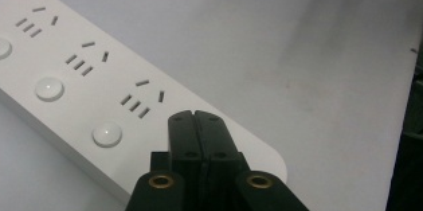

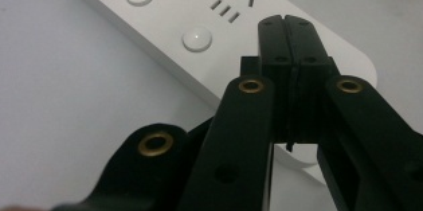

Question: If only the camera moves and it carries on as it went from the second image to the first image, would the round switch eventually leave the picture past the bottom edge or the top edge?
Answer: the bottom edge

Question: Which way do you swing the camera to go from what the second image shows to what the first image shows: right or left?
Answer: right

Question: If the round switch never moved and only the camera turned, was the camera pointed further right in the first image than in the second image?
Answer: yes

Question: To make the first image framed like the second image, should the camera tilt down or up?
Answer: down

